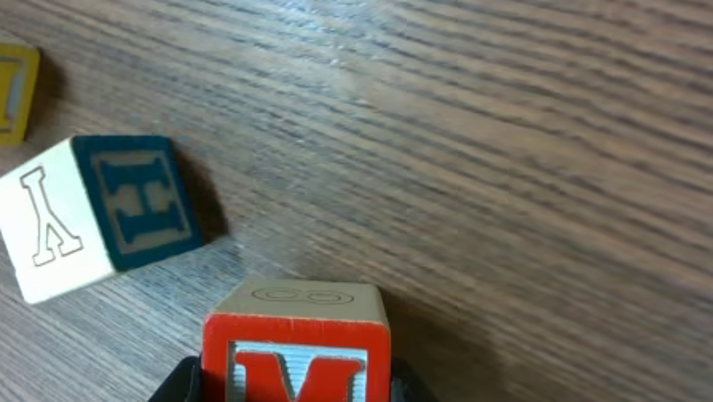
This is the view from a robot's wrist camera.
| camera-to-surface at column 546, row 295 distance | 100 millimetres |
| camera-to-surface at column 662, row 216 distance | 92 millimetres |
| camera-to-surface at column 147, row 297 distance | 134 millimetres |
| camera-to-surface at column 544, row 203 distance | 98 millimetres |
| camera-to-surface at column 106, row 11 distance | 125 millimetres |
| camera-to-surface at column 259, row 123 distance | 115 millimetres |
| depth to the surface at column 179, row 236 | 116 millimetres |
